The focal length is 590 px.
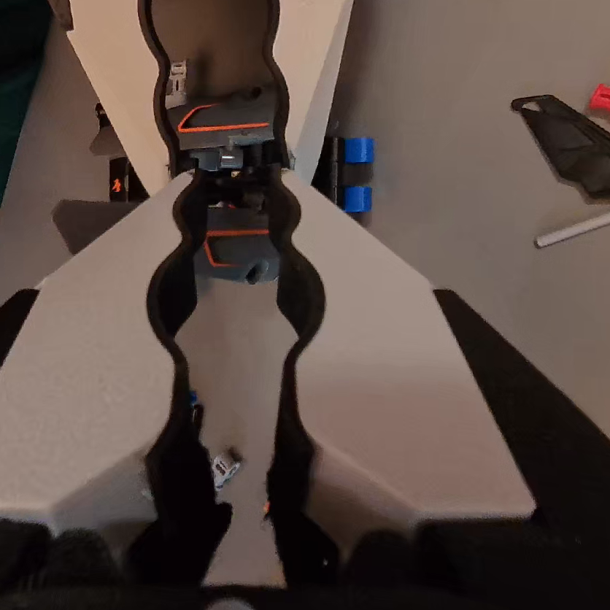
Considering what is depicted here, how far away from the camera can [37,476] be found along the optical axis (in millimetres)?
66

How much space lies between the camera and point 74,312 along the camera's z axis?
0.086 metres

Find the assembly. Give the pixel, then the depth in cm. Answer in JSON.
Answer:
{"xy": [237, 253], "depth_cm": 14.1}

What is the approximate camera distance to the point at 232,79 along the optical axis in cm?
23.4

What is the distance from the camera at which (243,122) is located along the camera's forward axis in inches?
7.64

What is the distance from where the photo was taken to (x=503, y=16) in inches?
7.16
